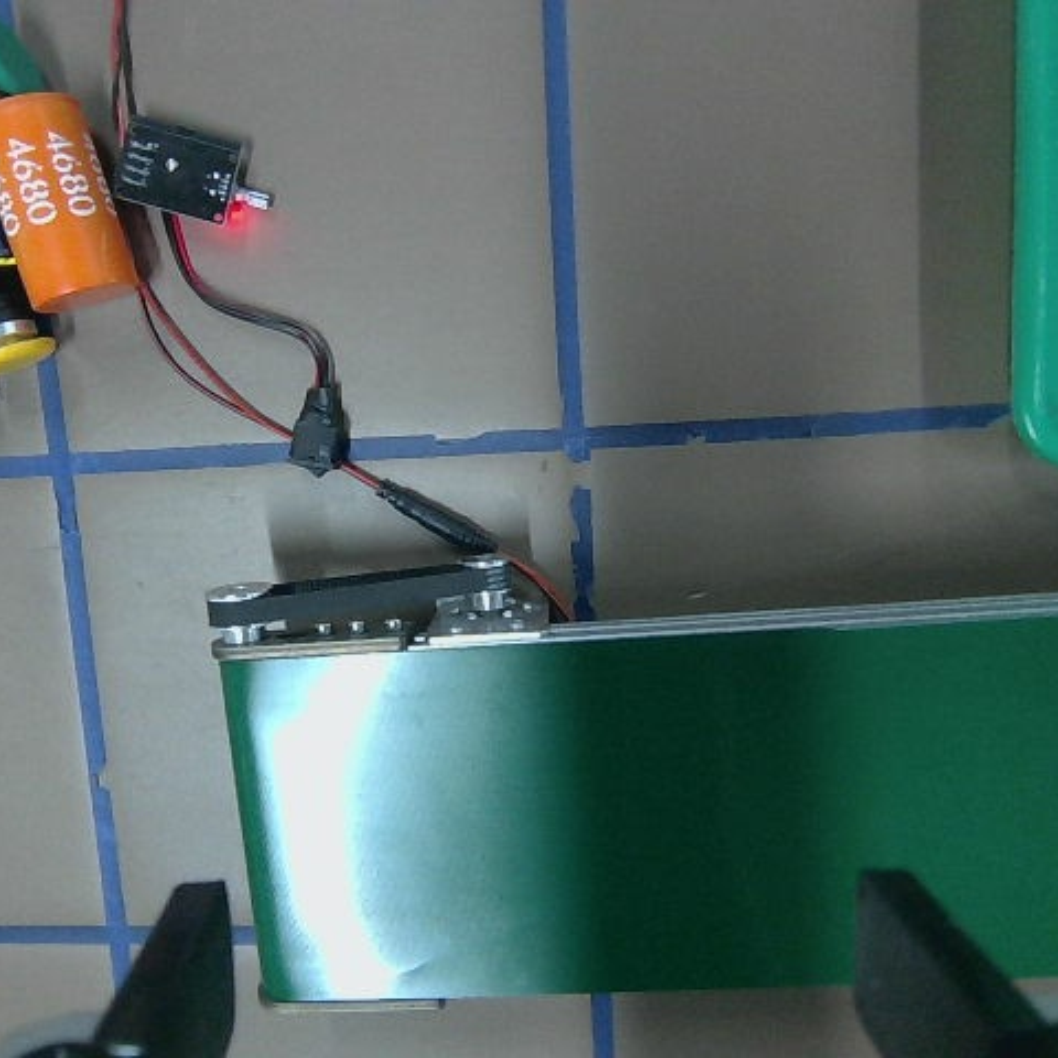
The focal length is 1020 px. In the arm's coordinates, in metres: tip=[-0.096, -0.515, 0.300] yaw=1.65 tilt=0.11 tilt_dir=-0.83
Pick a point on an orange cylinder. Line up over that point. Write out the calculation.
Orange cylinder: pixel (36, 148)
Going straight down, the gripper lands at: (544, 539)
Error right in the picture ≈ -0.210 m
Error up in the picture ≈ 0.169 m
Picture right, in the arm's axes = (cos(yaw), sin(yaw)) = (cos(1.65), sin(1.65)) = (-0.079, 0.997)
Picture up, in the arm's axes = (-sin(yaw), cos(yaw)) = (-0.997, -0.079)
Move = error right × picture right + error up × picture up = -0.210 × (-0.079, 0.997) + 0.169 × (-0.997, -0.079) = (-0.152, -0.223) m
Goal = tip + move = (-0.096, -0.515) + (-0.152, -0.223) = (-0.248, -0.738) m
Length of the move = √((-0.152)² + (-0.223)²) = 0.270 m
Already lined up (within 0.02 m)? 0.270 ≥ 0.02, so no
